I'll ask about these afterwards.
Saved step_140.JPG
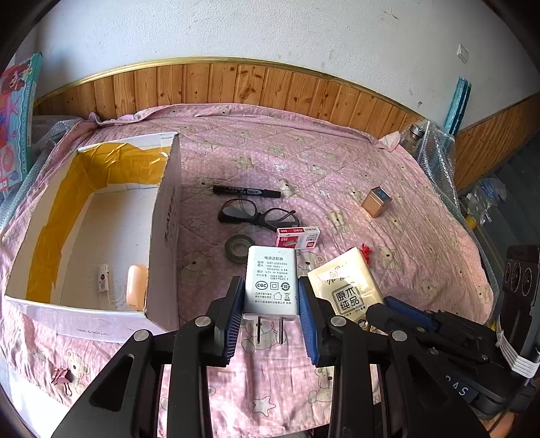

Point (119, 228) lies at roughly 29.5 centimetres from the camera.
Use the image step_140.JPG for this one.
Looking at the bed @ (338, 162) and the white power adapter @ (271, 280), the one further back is the bed.
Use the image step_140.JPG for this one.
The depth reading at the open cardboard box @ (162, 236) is 20.0 centimetres.
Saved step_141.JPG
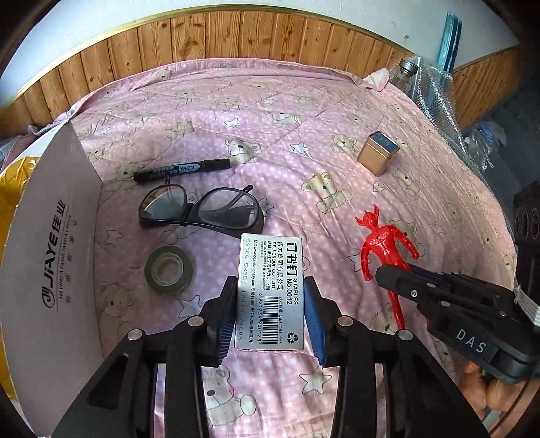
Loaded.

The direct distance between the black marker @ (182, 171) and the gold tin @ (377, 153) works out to 27.6 centimetres.
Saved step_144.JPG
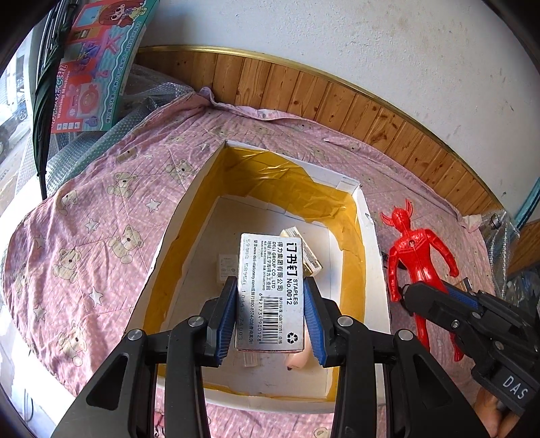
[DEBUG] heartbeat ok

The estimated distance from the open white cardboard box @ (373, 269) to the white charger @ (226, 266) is 18.3 centimetres.
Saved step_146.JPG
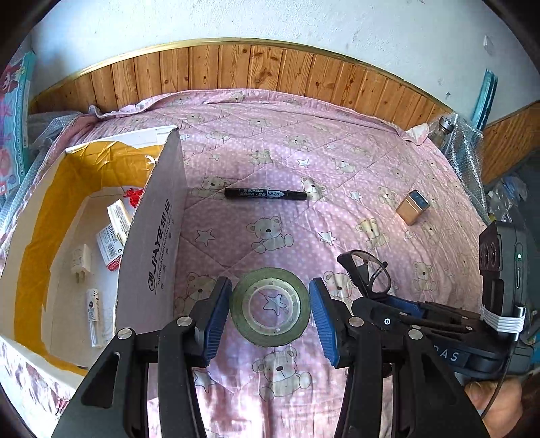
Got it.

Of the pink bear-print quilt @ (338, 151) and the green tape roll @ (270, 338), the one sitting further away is the pink bear-print quilt.
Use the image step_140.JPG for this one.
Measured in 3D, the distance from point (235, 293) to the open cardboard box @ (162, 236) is 14.2 centimetres.
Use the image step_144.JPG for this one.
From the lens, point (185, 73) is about 53.3 centimetres away.
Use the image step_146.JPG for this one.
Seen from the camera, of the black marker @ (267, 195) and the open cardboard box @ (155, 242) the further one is the black marker.
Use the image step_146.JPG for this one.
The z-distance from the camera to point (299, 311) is 11.0 centimetres.
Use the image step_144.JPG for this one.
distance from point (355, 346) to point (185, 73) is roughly 82.2 centimetres
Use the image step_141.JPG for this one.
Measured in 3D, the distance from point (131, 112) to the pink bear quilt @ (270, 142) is 32.9 centimetres.
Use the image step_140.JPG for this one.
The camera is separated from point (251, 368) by 20.6 centimetres.
